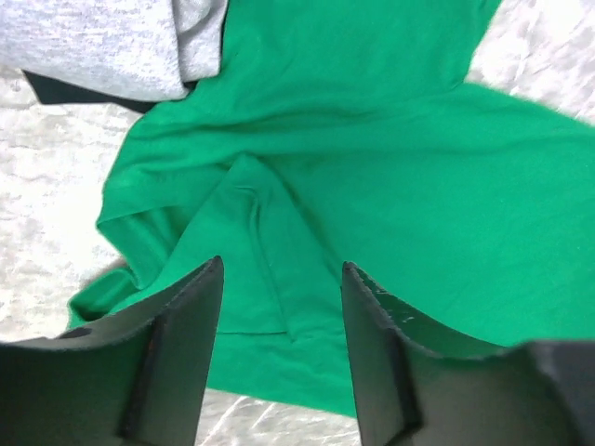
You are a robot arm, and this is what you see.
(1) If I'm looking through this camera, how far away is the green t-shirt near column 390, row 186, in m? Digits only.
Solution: 0.28
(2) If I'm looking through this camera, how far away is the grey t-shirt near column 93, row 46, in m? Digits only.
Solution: 0.17
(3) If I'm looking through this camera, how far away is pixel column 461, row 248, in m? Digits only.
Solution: 0.31
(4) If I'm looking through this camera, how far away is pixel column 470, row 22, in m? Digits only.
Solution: 0.25
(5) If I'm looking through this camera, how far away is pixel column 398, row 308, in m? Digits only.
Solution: 0.10
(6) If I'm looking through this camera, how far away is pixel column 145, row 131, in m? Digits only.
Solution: 0.23
